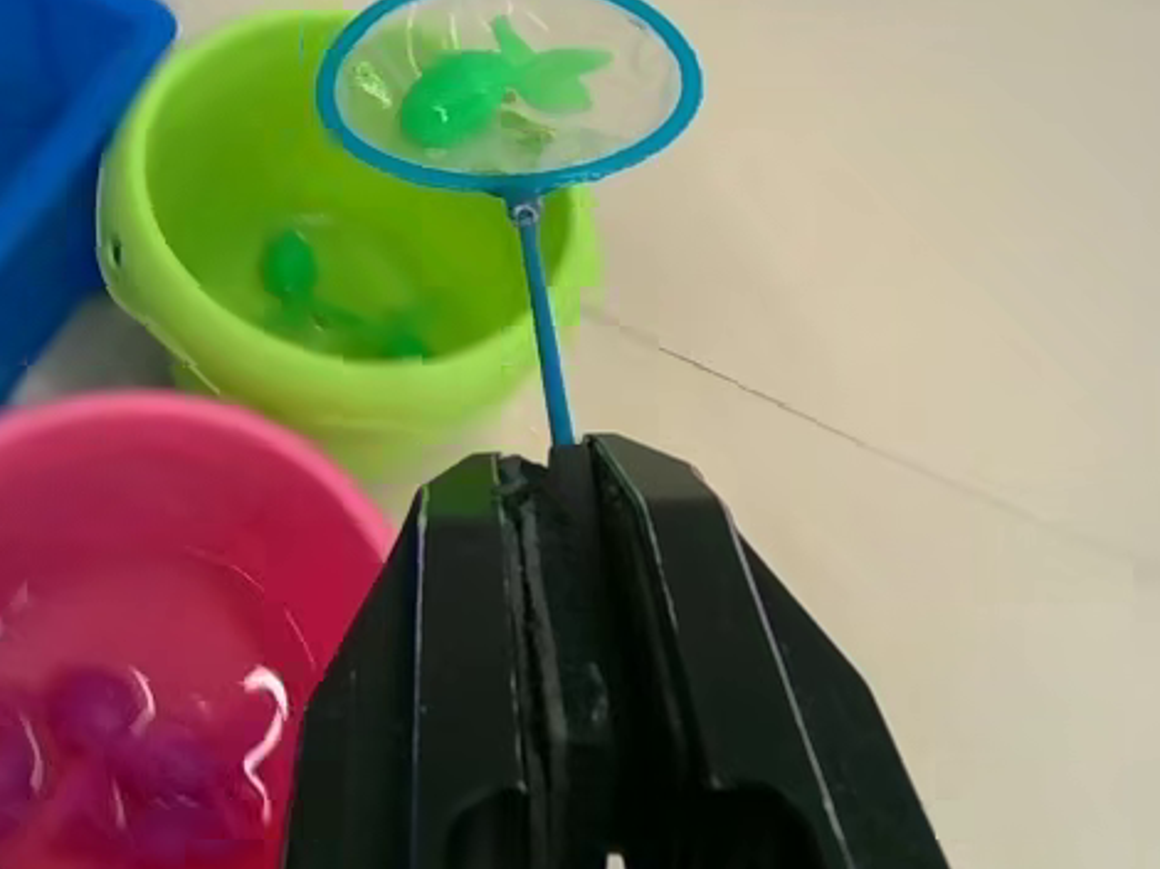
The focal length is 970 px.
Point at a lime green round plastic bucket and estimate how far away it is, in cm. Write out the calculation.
Pixel: (196, 156)
Edge pixels: (161, 68), (451, 433)
Size in the image = √((451 − 161)² + (433 − 68)²) = 466 px
Actual size ≈ 10.9 cm
Depth = focal length × actual size / size in the image = 970 × 10.9 / 466 = 22.7 cm
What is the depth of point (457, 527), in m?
0.071
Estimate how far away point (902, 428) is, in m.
0.351
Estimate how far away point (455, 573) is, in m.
0.067
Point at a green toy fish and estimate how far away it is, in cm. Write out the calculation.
Pixel: (455, 102)
Edge pixels: (404, 101), (592, 49)
Size in the image = √((592 − 404)² + (101 − 49)²) = 195 px
Actual size ≈ 4.0 cm
Depth = focal length × actual size / size in the image = 970 × 4.0 / 195 = 19.9 cm
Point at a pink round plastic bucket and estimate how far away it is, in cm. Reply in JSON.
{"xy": [181, 534], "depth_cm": 22.0}
